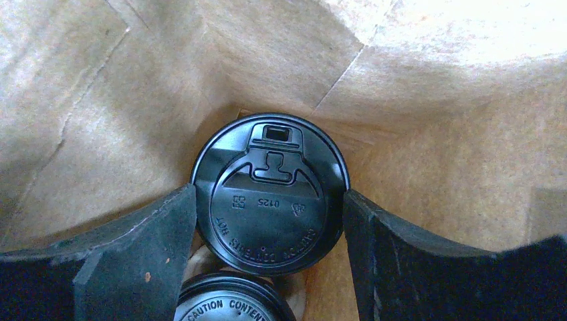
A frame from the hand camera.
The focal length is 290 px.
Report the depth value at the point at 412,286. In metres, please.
0.067 m
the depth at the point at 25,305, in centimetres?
5.3 cm
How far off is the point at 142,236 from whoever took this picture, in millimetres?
89 mm
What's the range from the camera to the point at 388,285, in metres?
0.082 m
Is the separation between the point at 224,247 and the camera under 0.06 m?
no
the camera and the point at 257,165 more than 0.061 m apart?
yes
